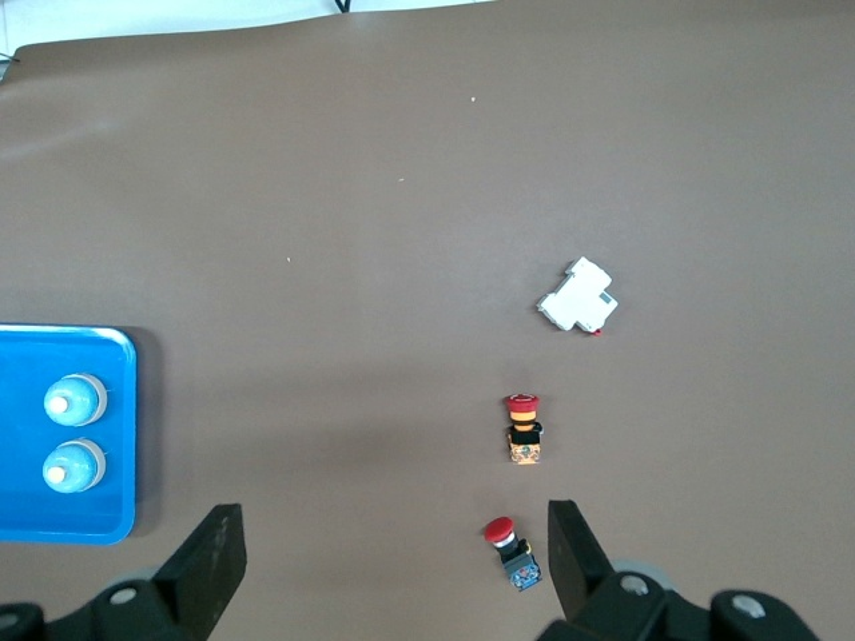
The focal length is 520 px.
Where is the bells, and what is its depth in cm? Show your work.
Position in the image: (74, 398)
Edges: (76, 374), (76, 426)
Size in the image = 426 - 374 = 52 px
Real size ~ 6.2 cm
Distance = focal length * real size / size in the image = 520 * 6.2 / 52 = 62.0 cm
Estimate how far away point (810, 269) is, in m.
0.606
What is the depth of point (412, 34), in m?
0.618
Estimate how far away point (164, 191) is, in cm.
63.6
